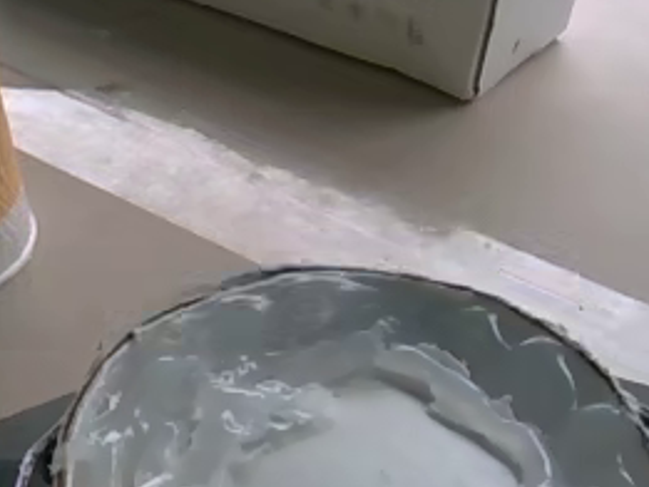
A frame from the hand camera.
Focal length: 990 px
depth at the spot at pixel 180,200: 12 inches
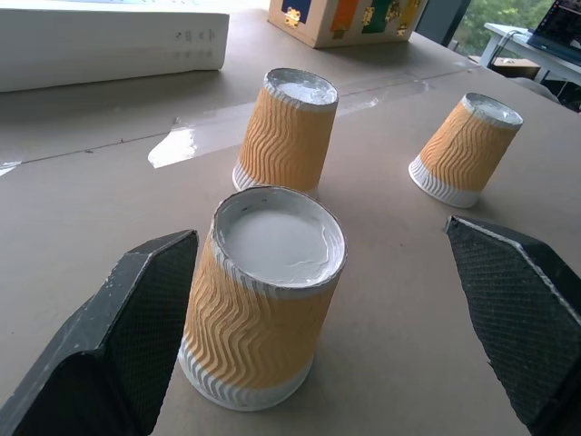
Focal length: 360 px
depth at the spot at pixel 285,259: 5 inches
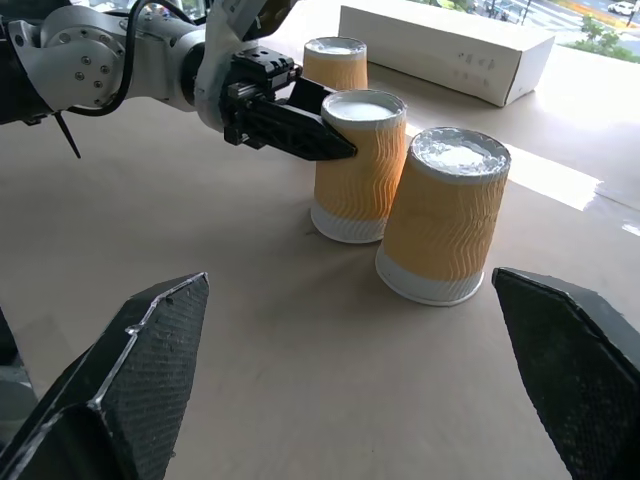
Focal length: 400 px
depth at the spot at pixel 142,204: 12 inches
